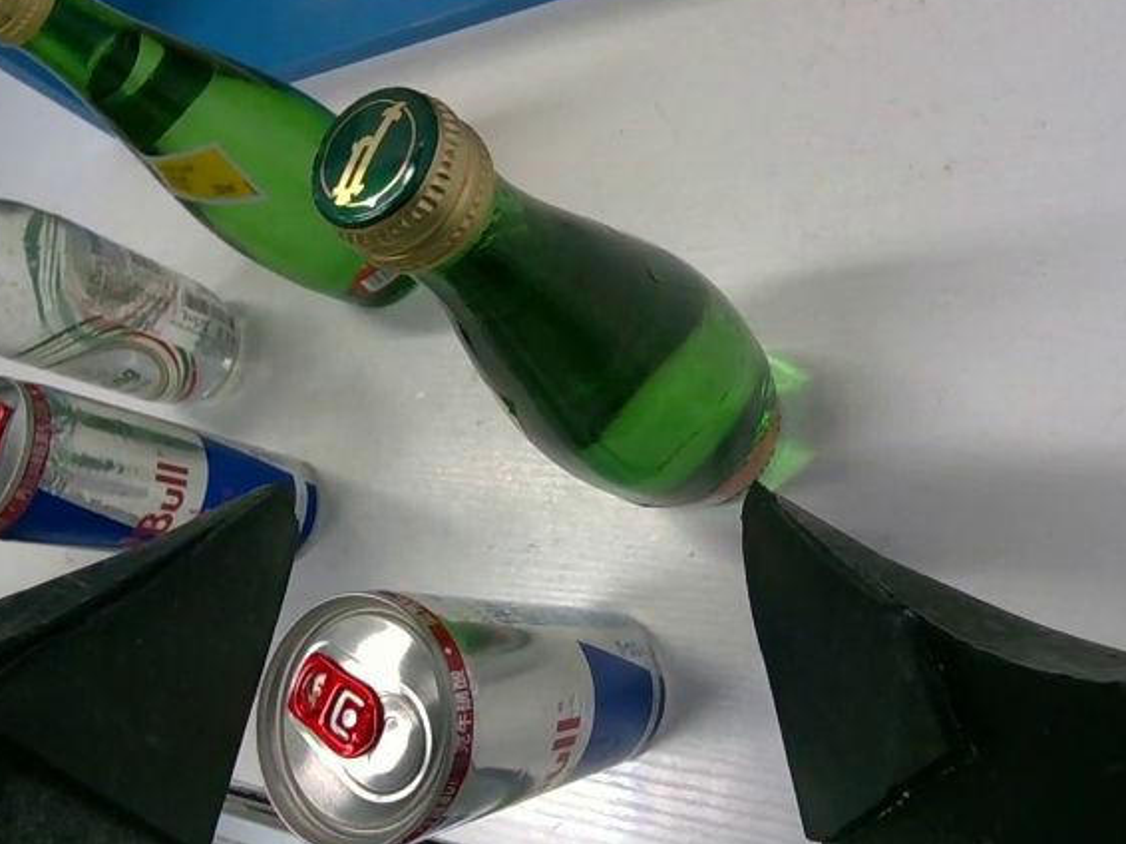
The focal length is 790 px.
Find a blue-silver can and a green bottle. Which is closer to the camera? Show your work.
Blue-silver can: pixel (34, 464), depth ≈ 24.3 cm
Green bottle: pixel (617, 357), depth ≈ 16.8 cm
Depths: 16.8 < 24.3
Closer to the camera: green bottle
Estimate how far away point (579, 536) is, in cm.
29.3
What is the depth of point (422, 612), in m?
0.167
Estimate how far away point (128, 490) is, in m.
0.269
